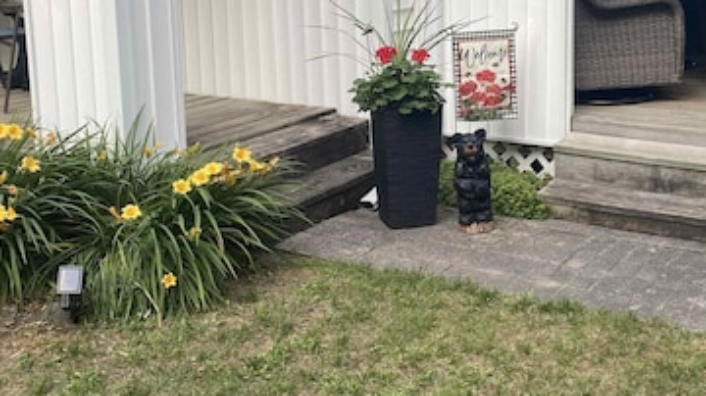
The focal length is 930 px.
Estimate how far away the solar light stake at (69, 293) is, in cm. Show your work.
Endpoints: (75, 264), (70, 323)
Actual span: about 20.6 cm
Span in the image = sqrt((75 - 70)^2 + (323 - 264)^2) = 59 px
Distance = focal length * actual span / span in the image = 930 * 20.6 / 59 = 324.7 cm
